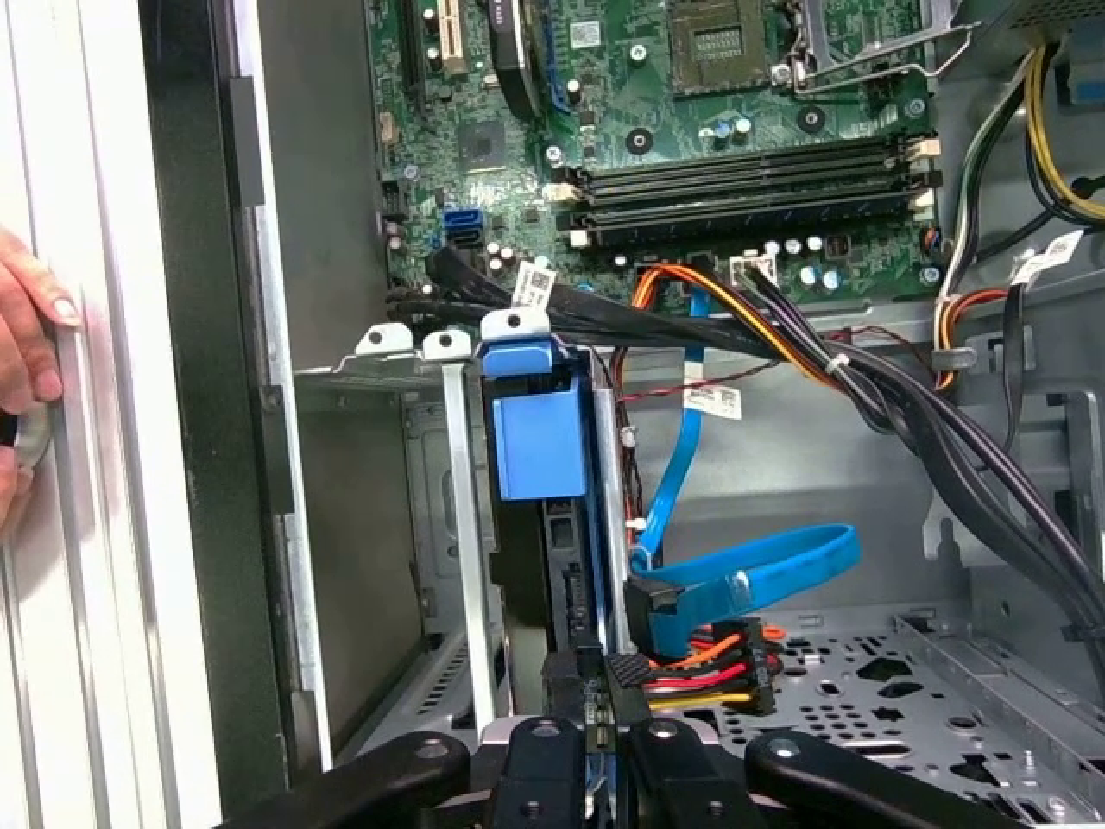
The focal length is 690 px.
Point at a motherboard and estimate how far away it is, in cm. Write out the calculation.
Pixel: (593, 139)
Edge pixels: (380, 151), (938, 151)
Size in pixels = 938 - 380 = 558 px
True size ≈ 24.1 cm
Depth = focal length · true size / size in pixels = 690 · 24.1 / 558 = 29.8 cm
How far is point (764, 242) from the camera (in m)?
0.30
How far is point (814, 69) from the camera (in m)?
0.29
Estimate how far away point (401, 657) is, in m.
0.29
